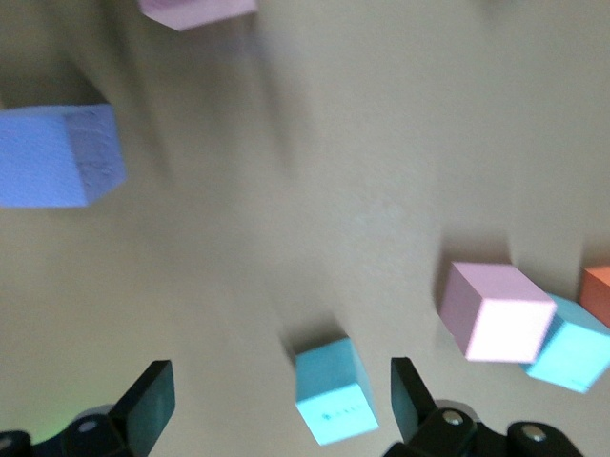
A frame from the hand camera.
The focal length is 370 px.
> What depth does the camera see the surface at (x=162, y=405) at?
about 5.4 inches
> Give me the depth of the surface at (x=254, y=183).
about 12.0 inches
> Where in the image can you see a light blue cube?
(x=333, y=405)
